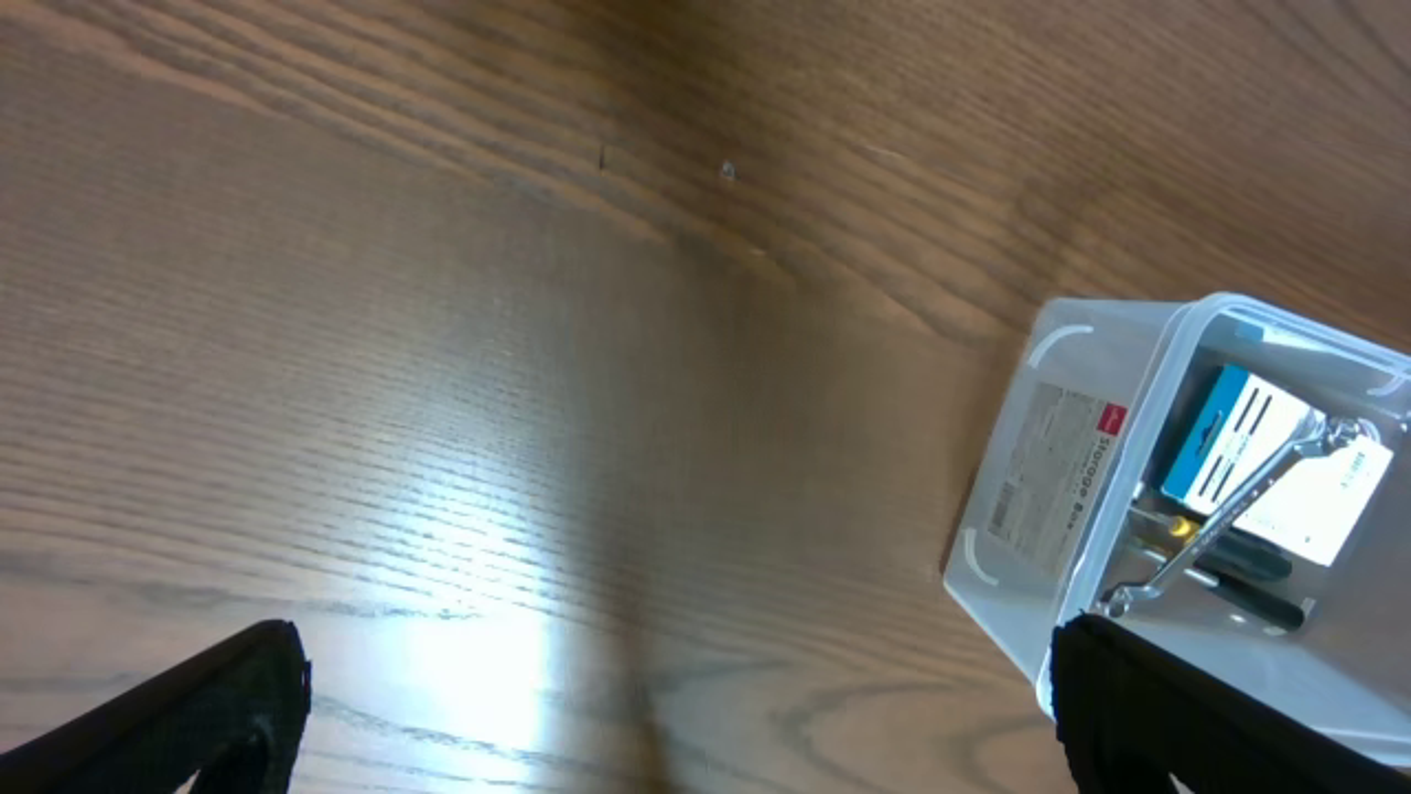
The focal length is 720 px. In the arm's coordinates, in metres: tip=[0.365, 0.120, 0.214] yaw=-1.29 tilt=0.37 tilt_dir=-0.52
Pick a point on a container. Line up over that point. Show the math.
Container: at (1118, 360)
Spot straight below the gripper: (570, 374)
Offset right in the image ~ 0.220 m
Offset up in the image ~ 0.009 m
Image right, in the arm's axes = (cos(yaw), sin(yaw)) = (cos(-1.29), sin(-1.29)) = (0.277, -0.961)
Image up, in the arm's axes = (-sin(yaw), cos(yaw)) = (0.961, 0.277)
Move = offset right * image right + offset up * image up = 0.220 * (0.277, -0.961) + 0.009 * (0.961, 0.277) = (0.070, -0.209) m
New position = tip + move = (0.365, 0.120) + (0.070, -0.209) = (0.435, -0.089) m
Distance to move = sqrt(0.070**2 + (-0.209)**2) = 0.220 m
Lined up before moving (within 0.02 m)? 0.220 >= 0.02, so no
